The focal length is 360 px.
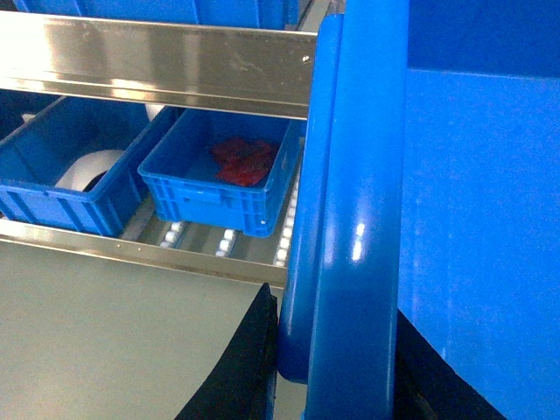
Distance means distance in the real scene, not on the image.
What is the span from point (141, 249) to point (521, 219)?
89.1cm

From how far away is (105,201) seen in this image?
0.837m

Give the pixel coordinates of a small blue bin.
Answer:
(219, 188)

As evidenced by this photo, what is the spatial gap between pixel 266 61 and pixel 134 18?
0.150m

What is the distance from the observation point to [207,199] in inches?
32.63

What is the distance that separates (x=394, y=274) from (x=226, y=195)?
0.762 meters

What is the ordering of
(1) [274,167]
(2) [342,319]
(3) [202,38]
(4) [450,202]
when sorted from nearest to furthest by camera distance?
1. (2) [342,319]
2. (4) [450,202]
3. (3) [202,38]
4. (1) [274,167]

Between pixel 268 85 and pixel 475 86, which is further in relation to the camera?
pixel 268 85

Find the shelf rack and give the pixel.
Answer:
(158, 61)

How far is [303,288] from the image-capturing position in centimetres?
7.8

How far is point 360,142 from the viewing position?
0.077 meters

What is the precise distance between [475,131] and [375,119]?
213mm

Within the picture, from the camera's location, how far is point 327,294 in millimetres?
69

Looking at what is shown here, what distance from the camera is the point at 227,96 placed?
1.368ft

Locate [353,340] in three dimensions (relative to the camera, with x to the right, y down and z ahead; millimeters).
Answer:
(12, 24, 67)

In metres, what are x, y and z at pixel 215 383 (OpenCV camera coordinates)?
(-0.014, 0.032, 0.068)

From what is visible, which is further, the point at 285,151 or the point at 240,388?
the point at 285,151

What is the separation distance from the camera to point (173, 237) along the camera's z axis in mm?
970

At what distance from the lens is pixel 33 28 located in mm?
415
